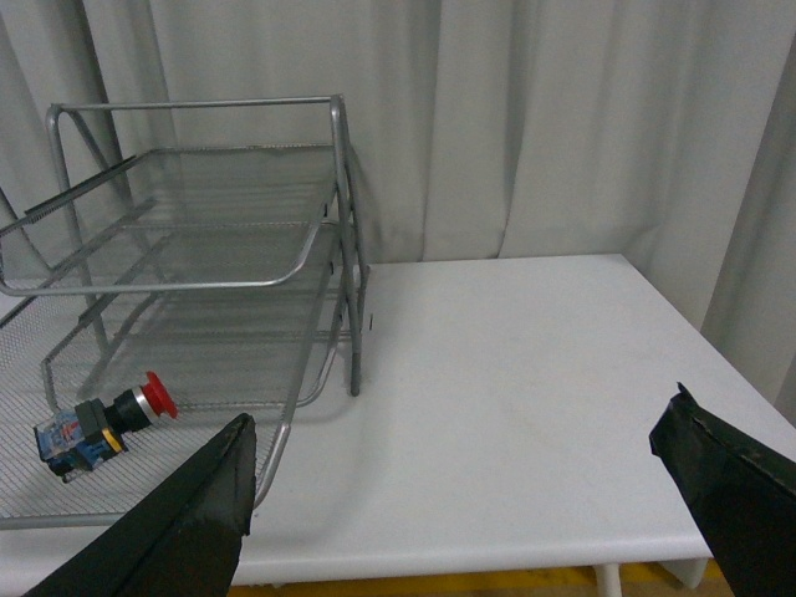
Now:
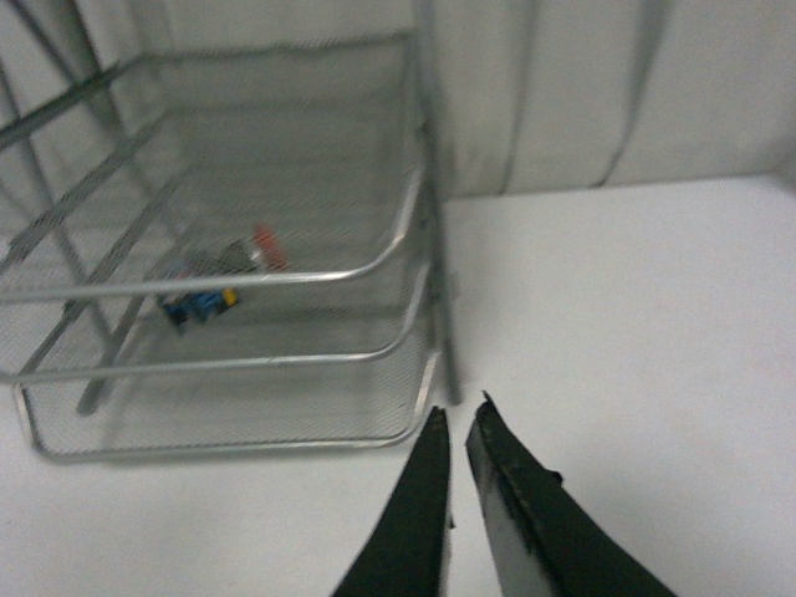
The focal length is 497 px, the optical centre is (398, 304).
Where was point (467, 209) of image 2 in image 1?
[391, 270]
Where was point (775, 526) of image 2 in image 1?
[551, 466]
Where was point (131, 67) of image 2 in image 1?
[144, 158]
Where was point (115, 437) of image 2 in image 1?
hidden
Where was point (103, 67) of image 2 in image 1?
[125, 158]
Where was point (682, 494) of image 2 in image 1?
[497, 449]
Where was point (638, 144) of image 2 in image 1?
[517, 227]
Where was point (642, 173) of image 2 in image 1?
[524, 248]
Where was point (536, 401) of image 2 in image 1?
[413, 395]
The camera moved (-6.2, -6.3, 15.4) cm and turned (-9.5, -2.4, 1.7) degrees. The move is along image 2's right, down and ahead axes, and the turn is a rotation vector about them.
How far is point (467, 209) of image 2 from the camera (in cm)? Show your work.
Same point in image 1: (391, 270)
Lens distortion: small
Without the rotation = (391, 270) rotated by (9.5, 2.4, -1.7) degrees = (410, 185)
Disparity in x = 410 - 467 = -57 px
Pixels from centre = 410 - 398 = 12 px
Depth = (focal length × move right - pixels from centre × move ahead) / disparity = (497 × (-6.2) - 12 × 15.4) / (-57) = (-3081.4 - 184.8) / (-57) = -3266.2 / (-57) = 57.3 cm
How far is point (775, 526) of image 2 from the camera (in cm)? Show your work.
Same point in image 1: (551, 466)
Lens distortion: small
Without the rotation = (551, 466) rotated by (9.5, 2.4, -1.7) degrees = (571, 376)
Disparity in x = 571 - 775 = -204 px
Pixels from centre = 571 - 398 = 173 px
Depth = (focal length × move right - pixels from centre × move ahead) / disparity = (497 × (-6.2) - 173 × 15.4) / (-204) = (-3081.4 - 2664.2) / (-204) = -5745.6 / (-204) = 28.2 cm
